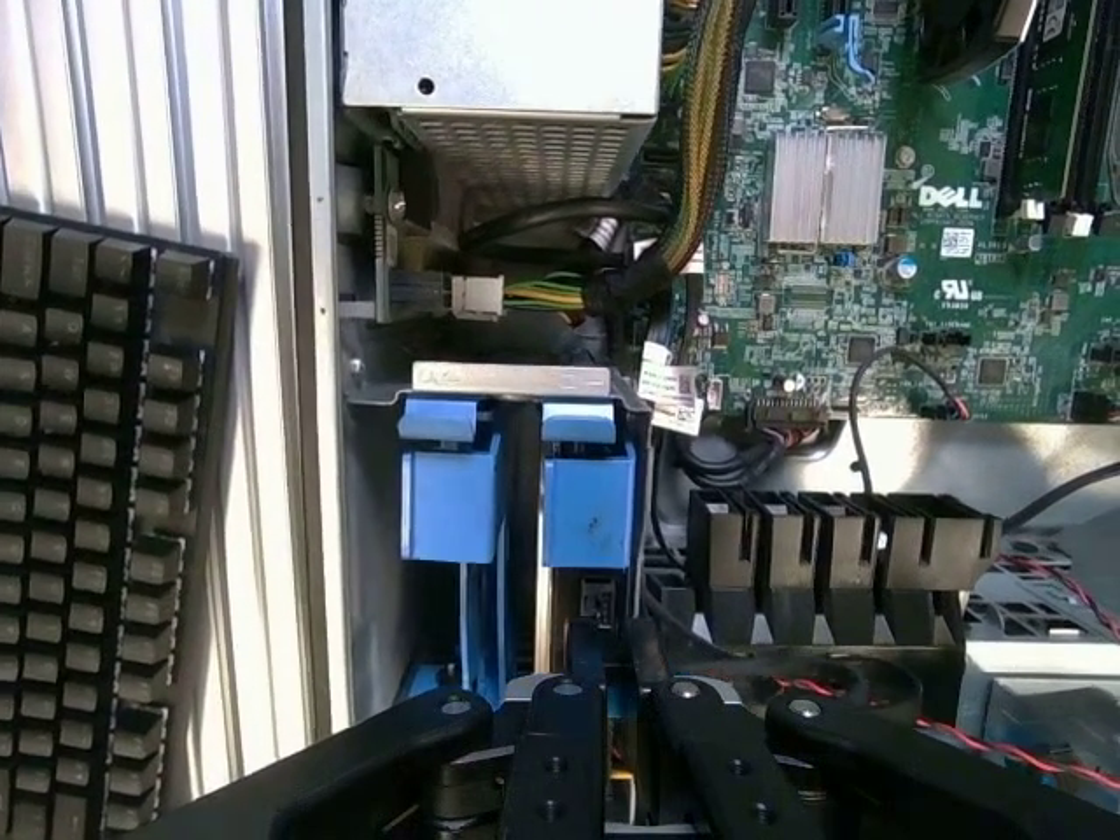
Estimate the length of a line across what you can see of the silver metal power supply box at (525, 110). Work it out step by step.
True size ≈ 5.3 cm
Endpoints: (391, 110), (657, 110)
Size in pixels = 657 − 391 = 266 px
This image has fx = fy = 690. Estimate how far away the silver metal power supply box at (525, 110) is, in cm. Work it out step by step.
Depth = focal length × true size ÷ size in pixels = 690 × 5.3 ÷ 266 = 13.7 cm
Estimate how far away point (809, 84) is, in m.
0.273
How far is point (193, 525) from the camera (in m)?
0.313
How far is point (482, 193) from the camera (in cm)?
22.2
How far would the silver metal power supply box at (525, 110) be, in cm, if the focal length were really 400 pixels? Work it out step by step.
Depth = focal length × true size ÷ size in pixels = 400 × 5.3 ÷ 266 = 8.0 cm
